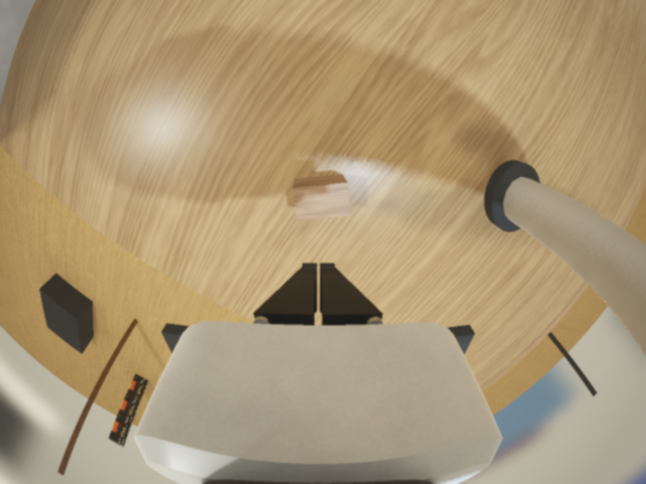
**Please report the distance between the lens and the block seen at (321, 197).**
21.9 cm

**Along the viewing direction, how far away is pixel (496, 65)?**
19.2 cm

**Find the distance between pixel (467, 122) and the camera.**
22.4 cm

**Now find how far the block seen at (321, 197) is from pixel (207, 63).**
17.1 cm

